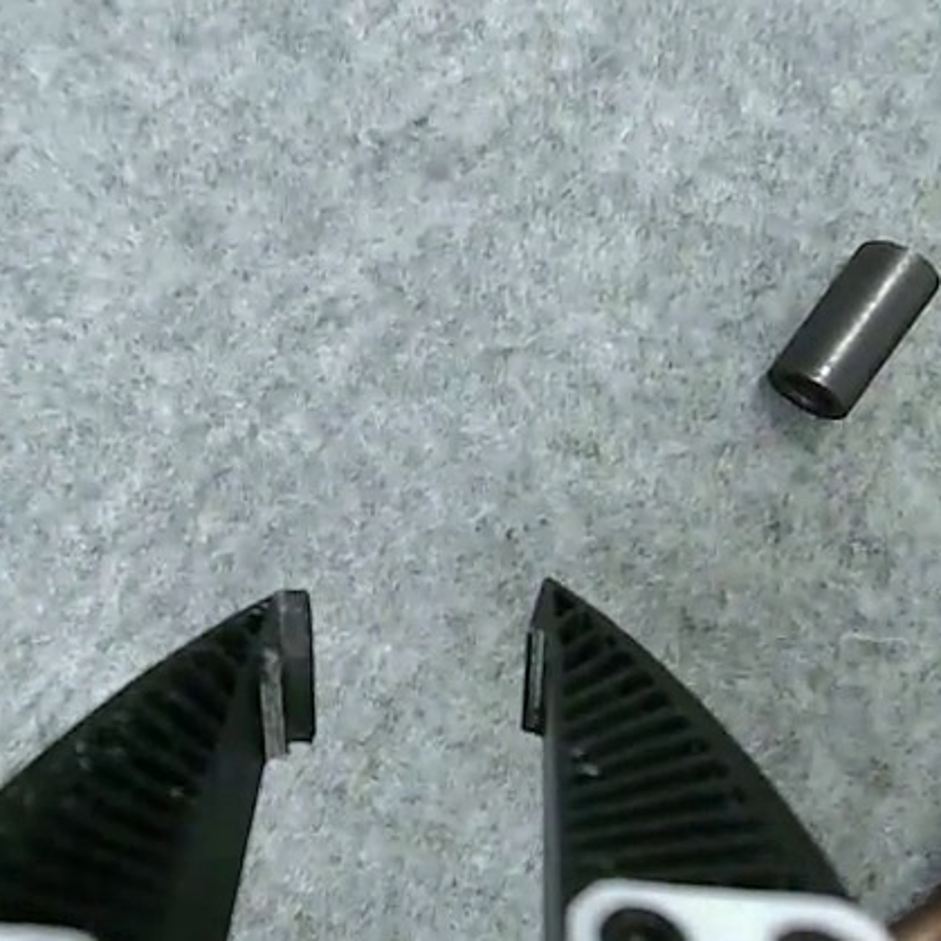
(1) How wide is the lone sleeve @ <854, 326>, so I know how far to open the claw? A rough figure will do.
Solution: 15 millimeters.
